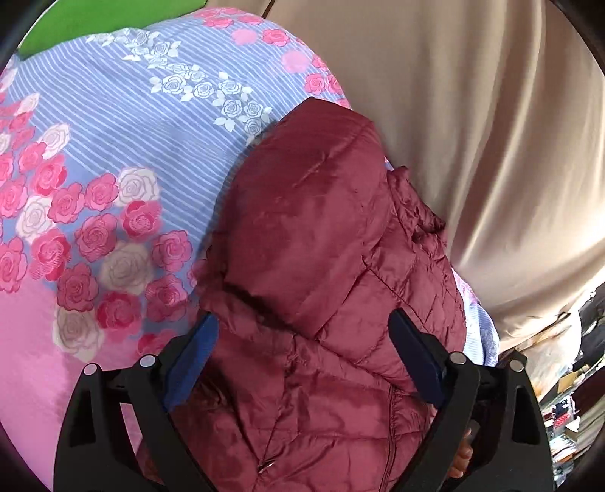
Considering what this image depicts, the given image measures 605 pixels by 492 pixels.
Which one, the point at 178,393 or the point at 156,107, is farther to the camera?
the point at 156,107

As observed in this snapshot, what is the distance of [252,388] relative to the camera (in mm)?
119

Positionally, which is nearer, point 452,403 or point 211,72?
point 452,403

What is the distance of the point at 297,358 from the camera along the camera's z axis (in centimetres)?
15.5

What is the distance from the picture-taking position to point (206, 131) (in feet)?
0.621

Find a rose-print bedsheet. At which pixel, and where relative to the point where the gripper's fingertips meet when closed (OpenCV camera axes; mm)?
(114, 151), offset (-145, -109, -5)

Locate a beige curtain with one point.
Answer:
[473,133]

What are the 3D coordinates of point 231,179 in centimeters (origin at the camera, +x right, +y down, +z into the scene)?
(-6.4, -6.2, 20.0)

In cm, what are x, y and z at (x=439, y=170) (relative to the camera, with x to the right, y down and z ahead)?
(23.1, -12.8, 32.7)

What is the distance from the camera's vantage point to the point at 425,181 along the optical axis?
14.10 inches

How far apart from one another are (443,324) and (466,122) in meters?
0.308

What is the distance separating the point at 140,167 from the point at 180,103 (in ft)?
0.275

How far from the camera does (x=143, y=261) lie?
12.7 centimetres

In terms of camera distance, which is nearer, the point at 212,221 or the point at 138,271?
the point at 138,271

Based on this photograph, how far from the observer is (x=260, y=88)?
217mm

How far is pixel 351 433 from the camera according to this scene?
0.152 m

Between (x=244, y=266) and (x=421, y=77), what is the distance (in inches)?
12.82

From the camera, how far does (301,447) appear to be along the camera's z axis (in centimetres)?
12.0

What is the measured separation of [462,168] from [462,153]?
0.030 meters
